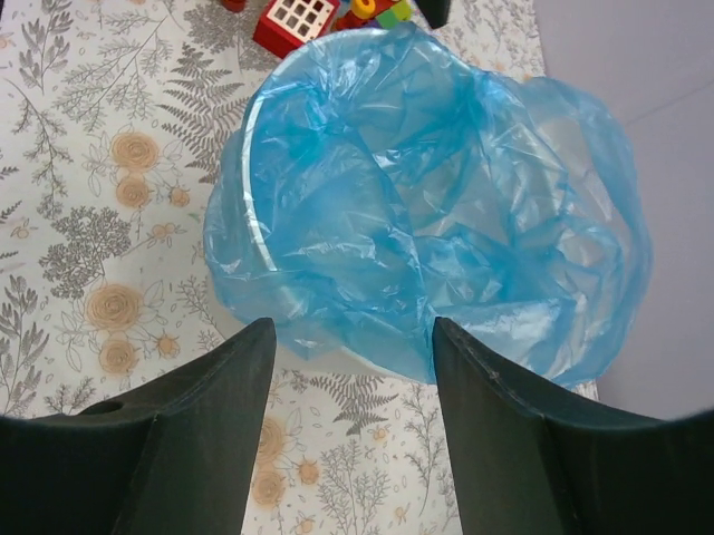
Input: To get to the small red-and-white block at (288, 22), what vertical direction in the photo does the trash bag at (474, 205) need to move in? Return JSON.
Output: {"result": "up"}
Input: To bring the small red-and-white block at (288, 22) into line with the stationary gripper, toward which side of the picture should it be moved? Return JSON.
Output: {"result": "right"}
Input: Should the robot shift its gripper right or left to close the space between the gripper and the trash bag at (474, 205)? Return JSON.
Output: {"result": "right"}
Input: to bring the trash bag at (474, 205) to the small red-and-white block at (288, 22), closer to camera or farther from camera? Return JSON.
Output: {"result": "farther"}
